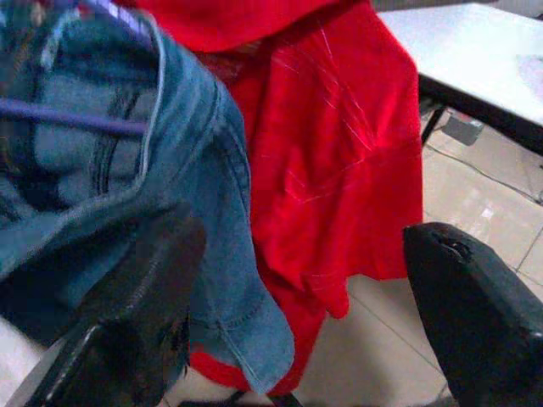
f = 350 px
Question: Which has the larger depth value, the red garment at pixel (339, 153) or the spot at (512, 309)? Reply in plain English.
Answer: It's the red garment at pixel (339, 153).

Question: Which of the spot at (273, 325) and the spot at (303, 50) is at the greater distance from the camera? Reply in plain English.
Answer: the spot at (273, 325)

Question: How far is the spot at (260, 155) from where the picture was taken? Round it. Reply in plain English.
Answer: 31 centimetres, roughly.

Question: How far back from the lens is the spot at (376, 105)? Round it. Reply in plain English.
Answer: It's 26 centimetres away.

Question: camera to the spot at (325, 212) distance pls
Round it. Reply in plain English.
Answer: Roughly 32 centimetres.

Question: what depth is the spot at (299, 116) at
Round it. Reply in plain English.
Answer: Its depth is about 29 centimetres.

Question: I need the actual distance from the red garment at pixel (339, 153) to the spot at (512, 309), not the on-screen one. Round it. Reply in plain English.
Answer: They're about 24 centimetres apart.

